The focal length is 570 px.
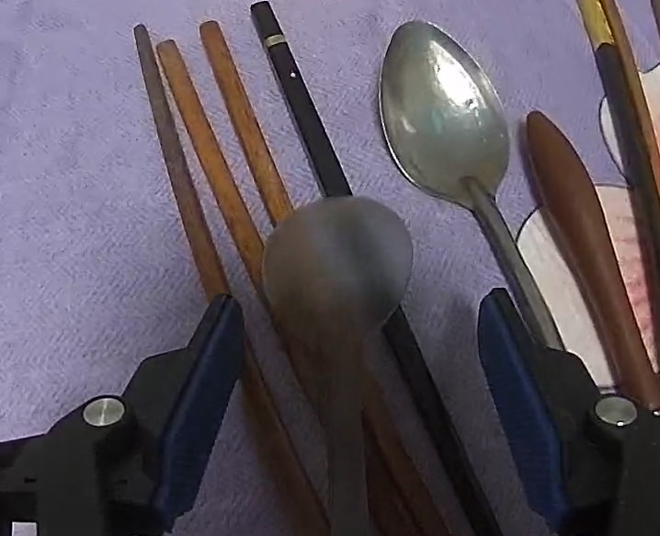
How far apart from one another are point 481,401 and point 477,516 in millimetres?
29

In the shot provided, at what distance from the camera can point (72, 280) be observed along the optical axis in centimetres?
14.2

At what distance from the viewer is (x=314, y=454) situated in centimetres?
12.7

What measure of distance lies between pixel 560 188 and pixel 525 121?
0.03 meters

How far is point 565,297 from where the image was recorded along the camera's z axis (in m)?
0.14

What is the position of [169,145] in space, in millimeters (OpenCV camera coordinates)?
(-47, -34, 157)

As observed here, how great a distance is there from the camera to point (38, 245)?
0.476ft

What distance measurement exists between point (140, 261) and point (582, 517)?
12.0 cm

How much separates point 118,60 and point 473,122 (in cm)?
11.9

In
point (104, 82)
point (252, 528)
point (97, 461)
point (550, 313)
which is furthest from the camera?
point (104, 82)

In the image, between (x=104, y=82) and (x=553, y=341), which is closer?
(x=553, y=341)

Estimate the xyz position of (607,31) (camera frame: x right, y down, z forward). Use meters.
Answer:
(0.104, -0.085, 0.179)

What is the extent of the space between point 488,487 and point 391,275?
2.22 inches

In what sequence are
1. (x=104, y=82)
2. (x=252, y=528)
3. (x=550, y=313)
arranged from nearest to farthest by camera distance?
(x=252, y=528), (x=550, y=313), (x=104, y=82)

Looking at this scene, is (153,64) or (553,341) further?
(153,64)

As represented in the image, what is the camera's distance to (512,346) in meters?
0.10

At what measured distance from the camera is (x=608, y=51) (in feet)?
0.57

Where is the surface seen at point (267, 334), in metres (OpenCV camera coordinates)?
(-0.015, 0.016, 0.138)

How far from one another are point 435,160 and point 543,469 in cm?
9.5

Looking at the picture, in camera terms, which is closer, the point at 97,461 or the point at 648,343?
the point at 97,461

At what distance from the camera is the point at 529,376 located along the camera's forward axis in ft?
0.29

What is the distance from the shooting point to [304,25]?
0.597 feet

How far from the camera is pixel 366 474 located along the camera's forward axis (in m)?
0.12
